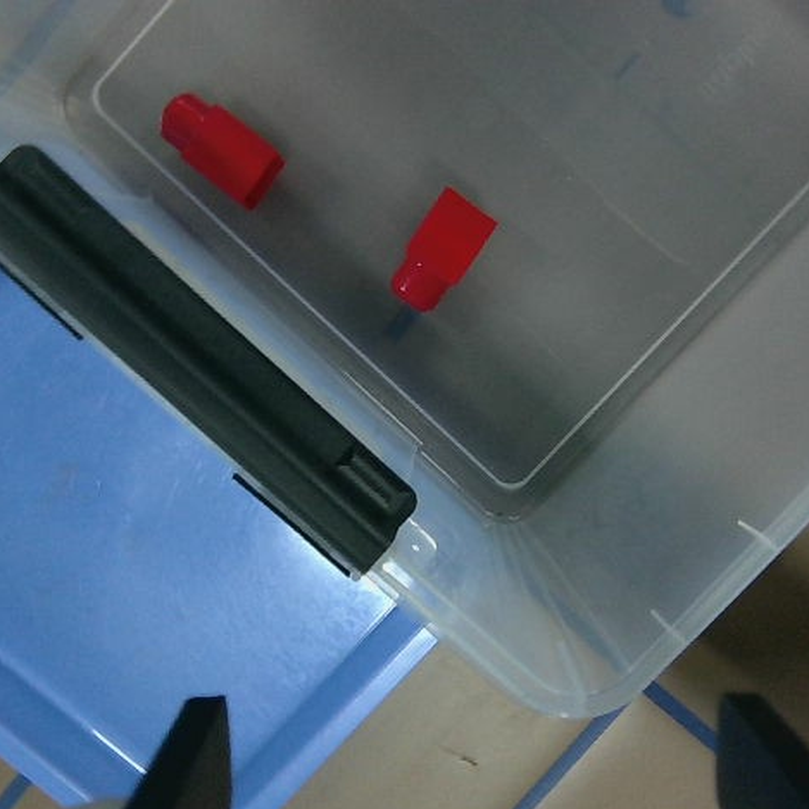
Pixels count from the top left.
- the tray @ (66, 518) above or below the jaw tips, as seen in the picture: above
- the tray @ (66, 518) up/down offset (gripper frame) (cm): 2.7 down
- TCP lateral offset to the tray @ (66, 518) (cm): 20.3 to the left
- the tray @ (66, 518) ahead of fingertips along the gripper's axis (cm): 27.5
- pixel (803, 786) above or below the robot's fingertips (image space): below
